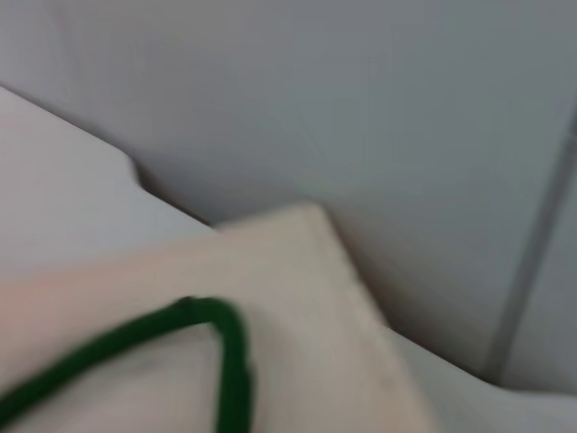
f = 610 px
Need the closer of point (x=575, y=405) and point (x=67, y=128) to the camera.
Point (x=575, y=405).
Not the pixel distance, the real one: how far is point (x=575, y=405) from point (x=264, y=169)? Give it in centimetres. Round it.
23 cm.
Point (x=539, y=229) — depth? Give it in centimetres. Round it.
30 cm.
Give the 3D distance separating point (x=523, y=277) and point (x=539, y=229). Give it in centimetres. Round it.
3 cm.
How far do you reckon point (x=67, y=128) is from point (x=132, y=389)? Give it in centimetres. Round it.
30 cm.
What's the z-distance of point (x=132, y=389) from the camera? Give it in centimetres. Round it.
32 cm.
